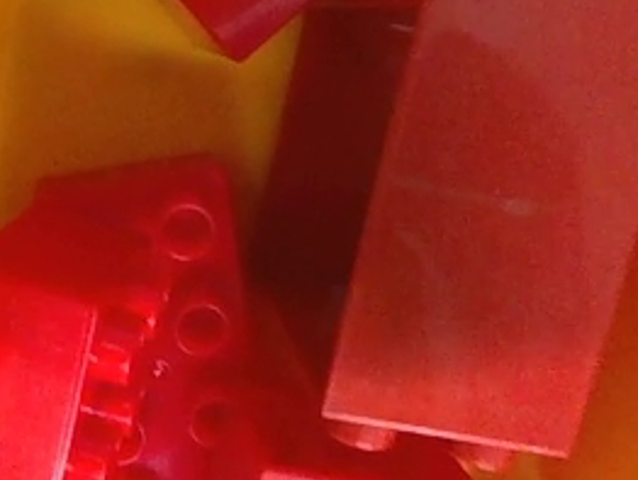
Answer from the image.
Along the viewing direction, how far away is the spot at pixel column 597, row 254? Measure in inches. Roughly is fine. 4 in, roughly.
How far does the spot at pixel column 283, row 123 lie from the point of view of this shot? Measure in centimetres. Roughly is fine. About 16 cm.
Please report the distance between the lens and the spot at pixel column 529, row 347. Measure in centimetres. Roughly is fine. It's 12 cm away.
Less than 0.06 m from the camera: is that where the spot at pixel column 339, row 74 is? no
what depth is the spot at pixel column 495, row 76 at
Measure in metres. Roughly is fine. Looks like 0.11 m.
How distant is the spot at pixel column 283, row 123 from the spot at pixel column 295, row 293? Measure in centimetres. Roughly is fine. I'd say 3 cm.
